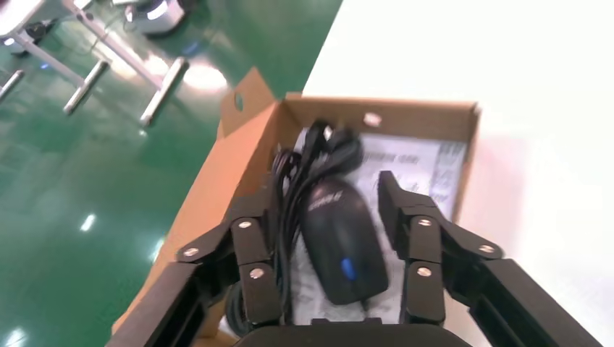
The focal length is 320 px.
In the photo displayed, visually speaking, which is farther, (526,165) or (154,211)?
(154,211)

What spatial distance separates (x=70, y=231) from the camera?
158.3 cm

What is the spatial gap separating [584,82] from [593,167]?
7.7 centimetres

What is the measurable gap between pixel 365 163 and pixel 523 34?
0.631ft

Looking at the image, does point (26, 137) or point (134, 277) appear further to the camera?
point (26, 137)

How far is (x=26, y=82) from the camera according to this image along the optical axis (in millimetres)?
2507

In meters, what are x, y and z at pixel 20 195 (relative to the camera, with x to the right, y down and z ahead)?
(-1.696, 0.108, 1.844)

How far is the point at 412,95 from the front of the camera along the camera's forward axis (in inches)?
12.48

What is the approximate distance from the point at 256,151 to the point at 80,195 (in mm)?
1812

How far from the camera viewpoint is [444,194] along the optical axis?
0.256 m

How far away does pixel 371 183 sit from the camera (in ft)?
0.946

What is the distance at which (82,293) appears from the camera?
4.547 ft

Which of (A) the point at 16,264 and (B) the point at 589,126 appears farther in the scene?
(A) the point at 16,264

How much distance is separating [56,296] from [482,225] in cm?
181.4

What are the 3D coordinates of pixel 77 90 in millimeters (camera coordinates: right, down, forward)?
(-1605, -612, 2178)

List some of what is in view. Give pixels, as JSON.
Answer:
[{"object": "mouse", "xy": [343, 242]}, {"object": "power cord", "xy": [319, 152]}]

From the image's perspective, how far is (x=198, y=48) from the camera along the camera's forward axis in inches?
76.98

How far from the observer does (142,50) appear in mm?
2167
